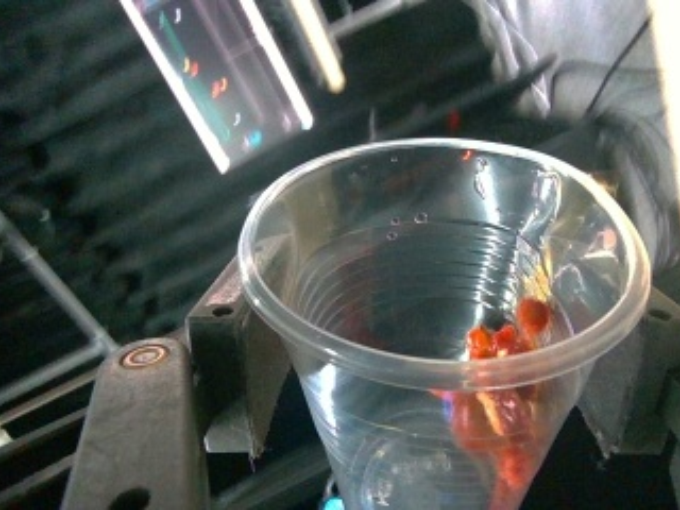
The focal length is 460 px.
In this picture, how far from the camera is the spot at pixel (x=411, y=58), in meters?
roughly 1.92 meters
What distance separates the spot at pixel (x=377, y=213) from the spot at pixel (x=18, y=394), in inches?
roughly 107 inches
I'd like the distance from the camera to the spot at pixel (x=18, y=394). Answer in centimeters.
roughly 228 centimeters
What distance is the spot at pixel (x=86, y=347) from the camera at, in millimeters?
roughly 2211 millimeters
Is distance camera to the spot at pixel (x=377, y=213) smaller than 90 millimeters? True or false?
false
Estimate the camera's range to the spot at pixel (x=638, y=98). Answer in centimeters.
roughly 124 centimeters
